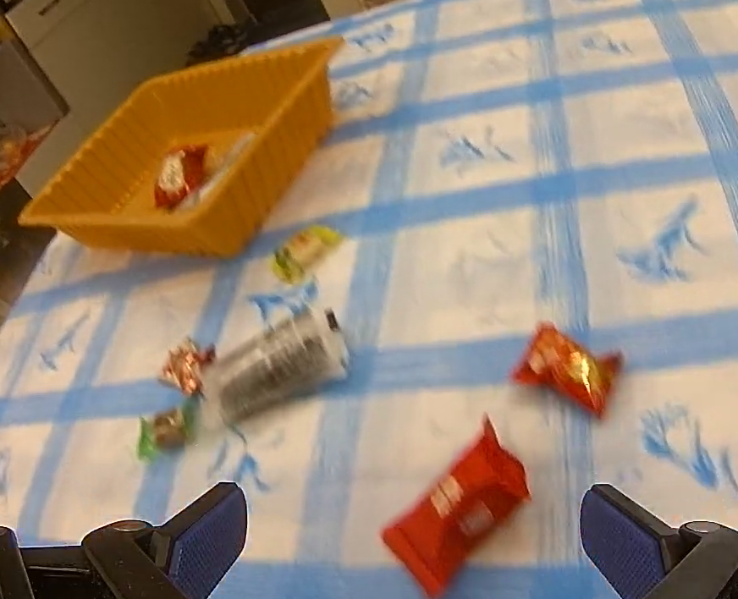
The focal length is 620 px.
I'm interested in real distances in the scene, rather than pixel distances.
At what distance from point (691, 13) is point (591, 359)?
1.213 feet

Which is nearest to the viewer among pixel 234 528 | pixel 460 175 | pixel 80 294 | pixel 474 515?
pixel 234 528

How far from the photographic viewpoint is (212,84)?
56.9cm

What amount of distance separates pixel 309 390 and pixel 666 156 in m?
0.250

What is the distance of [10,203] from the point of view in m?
2.070

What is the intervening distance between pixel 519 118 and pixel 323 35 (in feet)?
1.134

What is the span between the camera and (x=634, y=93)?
0.396 m

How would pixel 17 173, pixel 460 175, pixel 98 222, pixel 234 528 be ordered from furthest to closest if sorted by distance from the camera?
1. pixel 17 173
2. pixel 98 222
3. pixel 460 175
4. pixel 234 528

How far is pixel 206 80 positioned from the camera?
56.9cm

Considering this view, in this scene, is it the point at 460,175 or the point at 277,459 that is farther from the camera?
the point at 460,175

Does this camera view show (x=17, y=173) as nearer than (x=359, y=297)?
No

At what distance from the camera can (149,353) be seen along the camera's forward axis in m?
0.416

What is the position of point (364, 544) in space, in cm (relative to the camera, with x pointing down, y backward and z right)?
(10.8, -26.5, -0.3)

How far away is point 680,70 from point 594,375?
0.274 m

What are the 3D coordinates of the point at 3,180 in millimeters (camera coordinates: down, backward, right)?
(-453, -2024, -1345)

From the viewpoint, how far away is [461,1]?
0.603 m

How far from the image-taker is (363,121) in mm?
502

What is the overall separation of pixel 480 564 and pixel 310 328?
0.155 metres

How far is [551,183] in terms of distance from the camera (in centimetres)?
36.8

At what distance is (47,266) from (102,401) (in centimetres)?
25.0

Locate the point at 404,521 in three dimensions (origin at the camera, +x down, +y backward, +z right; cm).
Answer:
(9.0, -24.6, 1.4)

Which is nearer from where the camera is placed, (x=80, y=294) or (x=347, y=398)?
(x=347, y=398)

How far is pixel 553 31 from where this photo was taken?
0.496m
